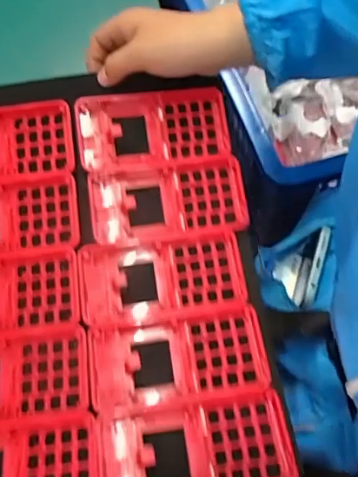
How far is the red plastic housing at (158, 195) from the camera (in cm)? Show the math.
Edges: (90, 213), (244, 191)
True size ≈ 12.6 cm
Size in the image = √((244 − 90)² + (213 − 191)²) = 156 px
Focal length ≈ 490 px
Depth = focal length × true size / size in the image = 490 × 12.6 / 156 = 39.6 cm
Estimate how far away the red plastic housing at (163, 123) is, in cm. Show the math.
Edges: (76, 139), (227, 122)
True size ≈ 12.7 cm
Size in the image = √((227 − 76)² + (139 − 122)²) = 152 px
Depth = focal length × true size / size in the image = 490 × 12.7 / 152 = 40.9 cm
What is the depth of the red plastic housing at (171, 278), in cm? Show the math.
Edges: (80, 288), (244, 273)
True size ≈ 12.8 cm
Size in the image = √((244 − 80)² + (288 − 273)²) = 165 px
Depth = focal length × true size / size in the image = 490 × 12.8 / 165 = 38.0 cm
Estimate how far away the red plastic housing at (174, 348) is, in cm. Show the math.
Edges: (89, 377), (265, 348)
True size ≈ 12.6 cm
Size in the image = √((265 − 89)² + (377 − 348)²) = 178 px
Depth = focal length × true size / size in the image = 490 × 12.6 / 178 = 34.7 cm
